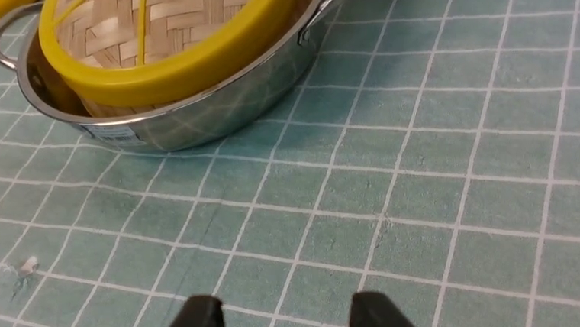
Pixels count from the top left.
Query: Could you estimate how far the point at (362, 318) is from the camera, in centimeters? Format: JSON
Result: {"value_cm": 10.6}
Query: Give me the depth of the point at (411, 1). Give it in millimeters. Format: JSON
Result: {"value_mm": 587}
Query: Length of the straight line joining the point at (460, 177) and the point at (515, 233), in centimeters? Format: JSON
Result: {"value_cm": 5.5}
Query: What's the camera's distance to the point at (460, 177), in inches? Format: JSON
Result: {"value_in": 17.8}
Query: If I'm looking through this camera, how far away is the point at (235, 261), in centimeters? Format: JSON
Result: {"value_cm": 46.5}
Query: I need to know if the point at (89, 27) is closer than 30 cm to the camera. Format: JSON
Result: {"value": false}
